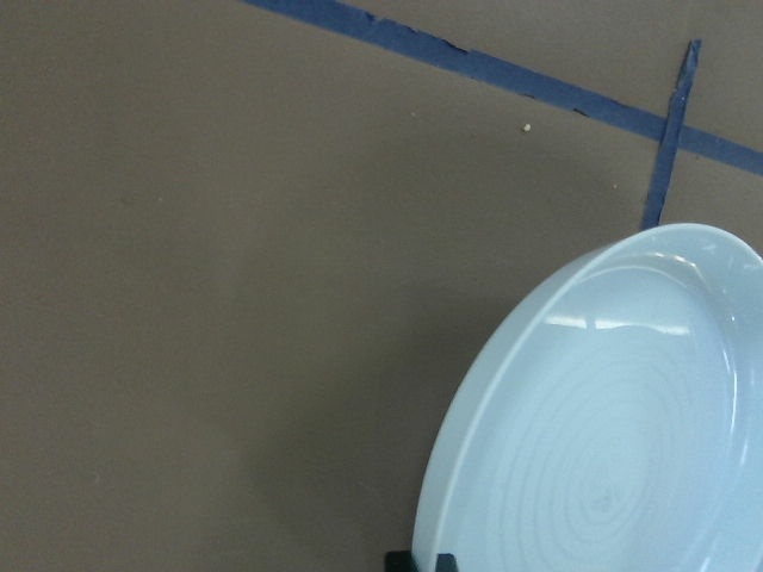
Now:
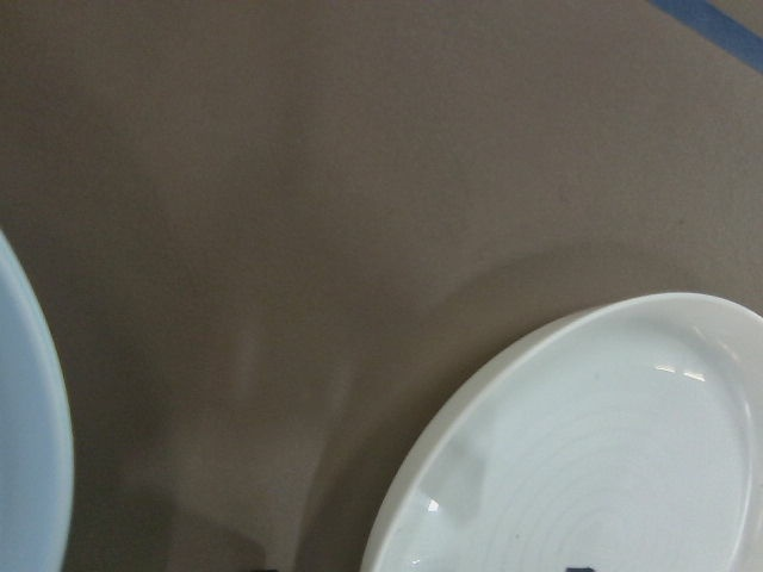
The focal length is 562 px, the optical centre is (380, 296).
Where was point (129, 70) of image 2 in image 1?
out of view
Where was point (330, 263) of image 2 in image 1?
out of view
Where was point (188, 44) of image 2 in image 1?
out of view
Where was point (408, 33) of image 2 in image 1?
out of view
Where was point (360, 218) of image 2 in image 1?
out of view
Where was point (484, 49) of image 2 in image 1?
out of view
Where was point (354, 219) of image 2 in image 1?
out of view
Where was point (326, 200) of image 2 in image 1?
out of view
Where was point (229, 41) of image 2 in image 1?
out of view
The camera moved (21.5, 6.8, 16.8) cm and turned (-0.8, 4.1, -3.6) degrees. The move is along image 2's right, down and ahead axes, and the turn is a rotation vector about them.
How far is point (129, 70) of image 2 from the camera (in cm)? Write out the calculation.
Same point in image 1: out of view, so can't triangulate
Estimated depth ≈ 11.2 cm
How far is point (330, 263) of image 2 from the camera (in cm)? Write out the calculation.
Same point in image 1: out of view, so can't triangulate
Estimated depth ≈ 13.5 cm
